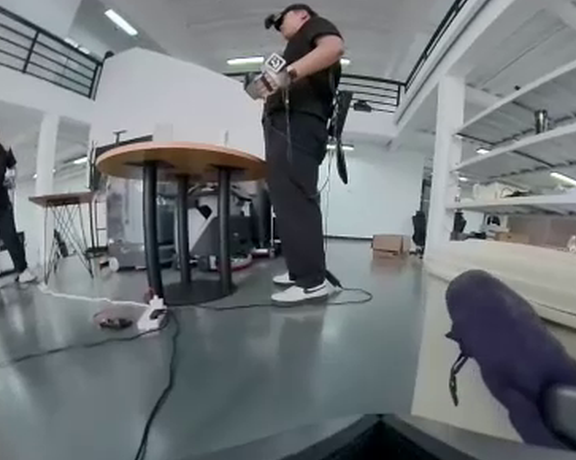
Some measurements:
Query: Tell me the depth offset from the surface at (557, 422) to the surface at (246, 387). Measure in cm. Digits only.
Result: 52.0
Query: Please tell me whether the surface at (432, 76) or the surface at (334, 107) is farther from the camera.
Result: surface at (432, 76)
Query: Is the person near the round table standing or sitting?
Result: The person is standing upright.
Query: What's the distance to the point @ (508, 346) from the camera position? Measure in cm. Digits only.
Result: 8.0
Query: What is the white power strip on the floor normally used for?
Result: Plugging in electrical devices
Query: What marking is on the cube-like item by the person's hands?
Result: It has a black-and-white square marker pattern on it.
